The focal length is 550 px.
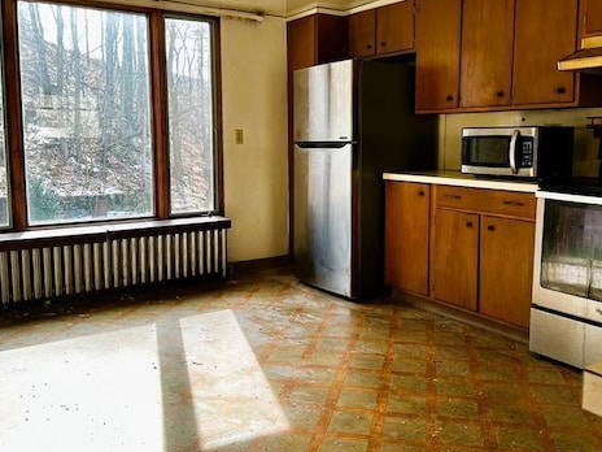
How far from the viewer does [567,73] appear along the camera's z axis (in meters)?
3.04

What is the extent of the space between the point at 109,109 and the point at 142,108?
261 mm

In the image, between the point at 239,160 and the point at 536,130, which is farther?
the point at 239,160

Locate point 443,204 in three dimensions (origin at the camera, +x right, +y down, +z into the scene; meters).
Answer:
(0.95, -0.14, 3.60)

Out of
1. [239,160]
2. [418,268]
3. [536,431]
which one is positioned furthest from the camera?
[239,160]

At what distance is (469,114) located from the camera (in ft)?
13.2

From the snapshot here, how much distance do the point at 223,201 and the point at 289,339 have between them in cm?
191

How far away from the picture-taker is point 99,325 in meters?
3.69

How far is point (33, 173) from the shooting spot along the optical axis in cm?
416

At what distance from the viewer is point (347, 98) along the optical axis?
3918 mm

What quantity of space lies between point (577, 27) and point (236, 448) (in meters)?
2.81

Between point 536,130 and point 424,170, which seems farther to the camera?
point 424,170

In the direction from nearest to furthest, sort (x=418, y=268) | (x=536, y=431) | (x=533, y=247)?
(x=536, y=431) < (x=533, y=247) < (x=418, y=268)

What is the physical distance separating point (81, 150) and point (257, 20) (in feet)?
6.23

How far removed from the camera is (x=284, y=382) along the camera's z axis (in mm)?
2822

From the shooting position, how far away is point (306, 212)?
4529 millimetres

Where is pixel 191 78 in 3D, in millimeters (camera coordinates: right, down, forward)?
(-945, -1275, 4711)

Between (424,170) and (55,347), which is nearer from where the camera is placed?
(55,347)

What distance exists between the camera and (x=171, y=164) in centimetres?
470

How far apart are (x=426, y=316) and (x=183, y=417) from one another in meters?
1.93

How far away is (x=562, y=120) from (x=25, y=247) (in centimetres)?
371

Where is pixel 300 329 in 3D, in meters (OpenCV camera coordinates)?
(0.00, 0.66, 3.59)

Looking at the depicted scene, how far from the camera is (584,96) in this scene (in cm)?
304
